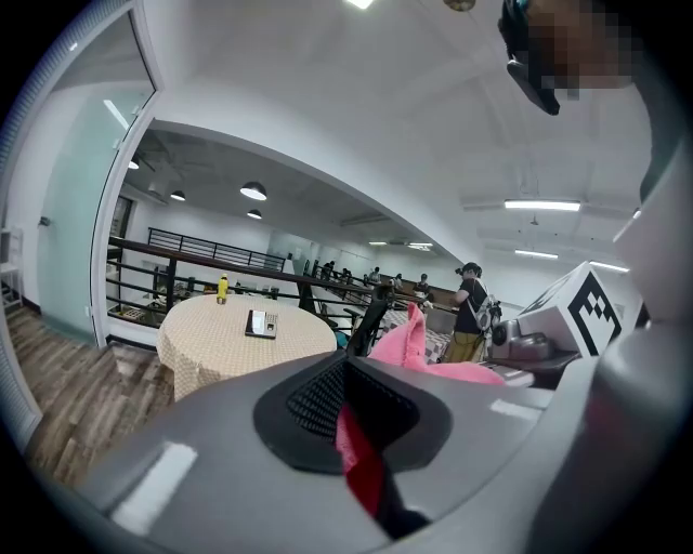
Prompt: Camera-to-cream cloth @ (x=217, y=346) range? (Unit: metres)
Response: Around 0.55 metres.

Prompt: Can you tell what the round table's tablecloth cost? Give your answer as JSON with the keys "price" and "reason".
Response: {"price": null, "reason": "I can't tell what the tablecloth cost from a photo."}

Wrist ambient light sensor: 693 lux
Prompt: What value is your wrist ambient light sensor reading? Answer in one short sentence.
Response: My wrist ambient light sensor reads 693 lux.

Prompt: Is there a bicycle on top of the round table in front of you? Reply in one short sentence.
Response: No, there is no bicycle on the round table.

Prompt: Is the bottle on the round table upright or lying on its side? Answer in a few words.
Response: It's standing upright.

